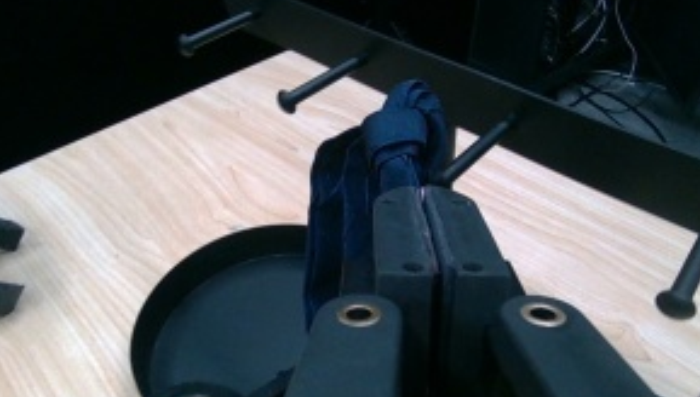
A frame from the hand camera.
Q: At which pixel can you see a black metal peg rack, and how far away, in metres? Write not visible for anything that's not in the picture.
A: (543, 134), 0.165 metres
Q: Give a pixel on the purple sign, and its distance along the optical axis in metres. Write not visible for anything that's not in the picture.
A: not visible
